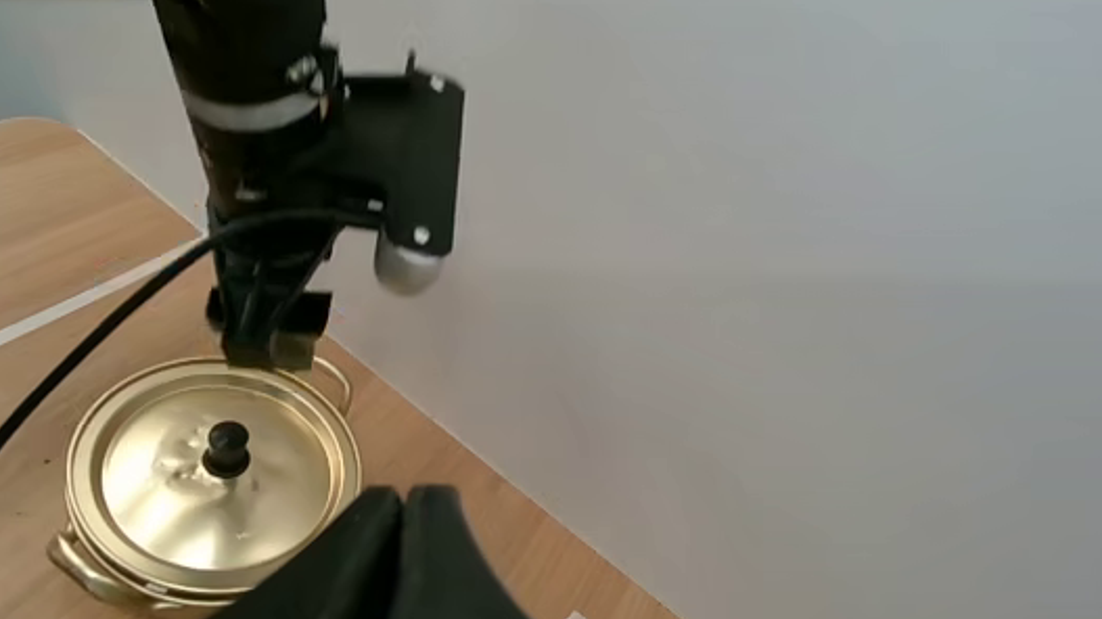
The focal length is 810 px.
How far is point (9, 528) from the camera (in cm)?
49.0
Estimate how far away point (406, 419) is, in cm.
66.8
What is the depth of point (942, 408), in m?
0.449
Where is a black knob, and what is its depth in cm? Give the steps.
Location: (228, 438)
Edges: (226, 421), (226, 477)
Size in the image = 477 - 421 = 56 px
Real size: about 3.4 cm
Distance from the camera = focal length * real size / size in the image = 810 * 3.4 / 56 = 49.2 cm
